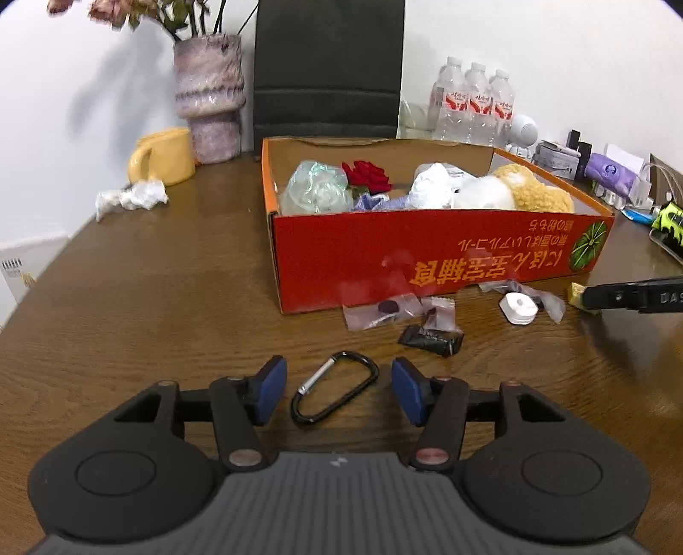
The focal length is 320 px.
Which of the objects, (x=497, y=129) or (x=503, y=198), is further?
(x=497, y=129)

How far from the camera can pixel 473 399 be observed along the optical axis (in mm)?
95

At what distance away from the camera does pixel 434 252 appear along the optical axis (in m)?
0.200

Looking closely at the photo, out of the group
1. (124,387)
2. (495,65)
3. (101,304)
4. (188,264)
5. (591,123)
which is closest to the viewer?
(124,387)

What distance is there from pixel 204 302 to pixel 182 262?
66mm

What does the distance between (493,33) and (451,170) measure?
0.505m

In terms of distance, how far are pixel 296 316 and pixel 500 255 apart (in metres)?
0.154

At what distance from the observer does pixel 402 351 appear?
0.186m

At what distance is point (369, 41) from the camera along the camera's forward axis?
420mm

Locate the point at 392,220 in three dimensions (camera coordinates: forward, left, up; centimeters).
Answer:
(17.7, -3.0, 3.7)

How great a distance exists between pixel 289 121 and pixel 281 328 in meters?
0.425

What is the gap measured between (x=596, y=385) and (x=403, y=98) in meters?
0.642

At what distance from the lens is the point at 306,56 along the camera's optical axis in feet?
1.404

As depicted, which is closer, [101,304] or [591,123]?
[101,304]

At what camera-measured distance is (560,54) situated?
20.04 inches

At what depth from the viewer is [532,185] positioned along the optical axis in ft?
0.832

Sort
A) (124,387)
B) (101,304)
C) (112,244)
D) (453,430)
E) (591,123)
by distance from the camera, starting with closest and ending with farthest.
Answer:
1. (453,430)
2. (124,387)
3. (101,304)
4. (112,244)
5. (591,123)

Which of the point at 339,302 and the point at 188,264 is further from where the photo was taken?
the point at 188,264

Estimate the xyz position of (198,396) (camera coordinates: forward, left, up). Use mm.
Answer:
(94, 47, -36)

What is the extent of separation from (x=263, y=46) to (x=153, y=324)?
18.48 inches

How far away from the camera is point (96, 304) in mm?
206

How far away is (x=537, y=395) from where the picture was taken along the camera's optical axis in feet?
0.269

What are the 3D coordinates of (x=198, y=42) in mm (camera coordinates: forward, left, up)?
(365, 229, 394)
